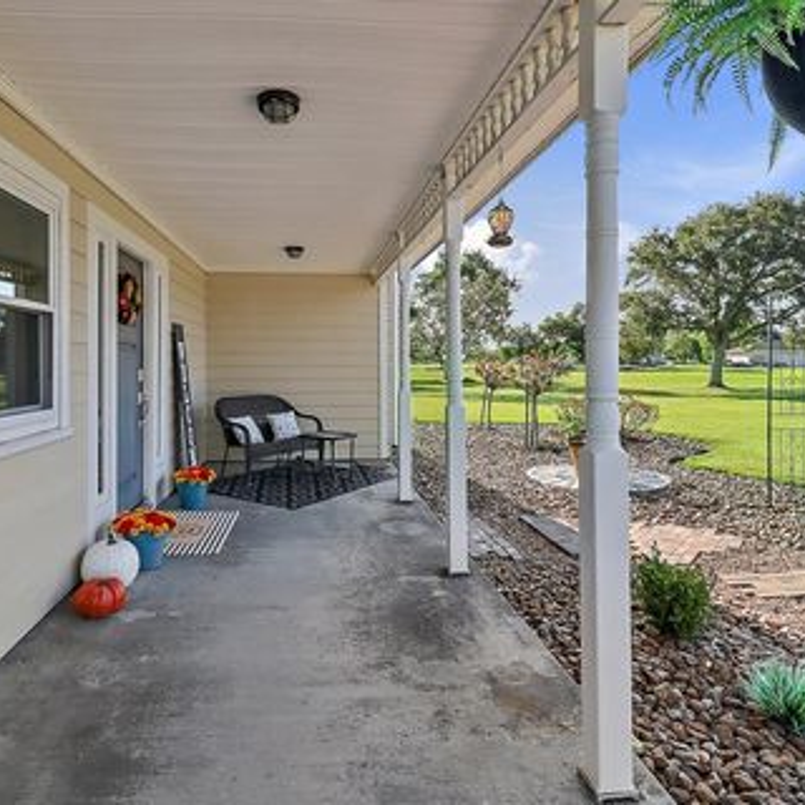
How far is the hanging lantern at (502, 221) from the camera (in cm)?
448.8
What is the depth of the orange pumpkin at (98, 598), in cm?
308.4
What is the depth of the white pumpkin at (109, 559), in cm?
340.4
